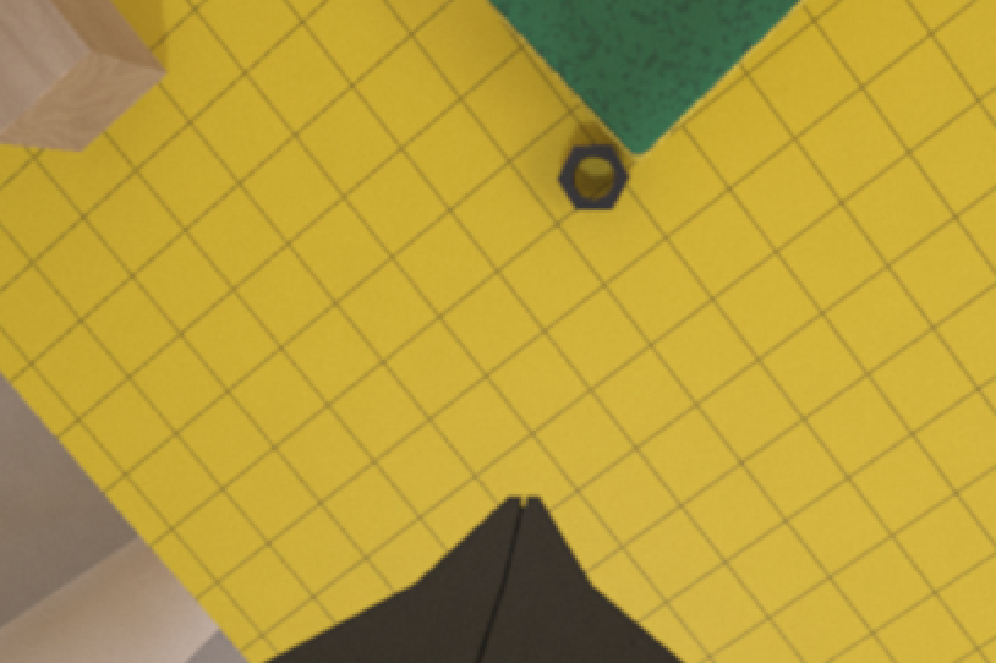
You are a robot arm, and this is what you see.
1. Estimate the sideways and vertical offset of the nut located at (576, 162) from the gripper's line of sight. Answer in a sentence.
Centering the claw on the nut located at (576, 162) means moving it 0.6 cm to the right and 4.9 cm up.
2. Move the end effector until it points at the block located at (30, 47) — how far in each direction, sideways and vertical? Answer in a sentence.
Lining up the fingers on the block located at (30, 47) means moving them 14.2 cm to the left and 8.1 cm up.
3. Is the fingertip distance to the spot at (989, 617) shorter than 10 cm? (Y/N)
N
4. What is the projected distance from the fingertips to the block located at (30, 47) along the approach direction? Answer in a sentence.
The remaining forward travel before the fingers are even with the block located at (30, 47) is 11.8 cm.
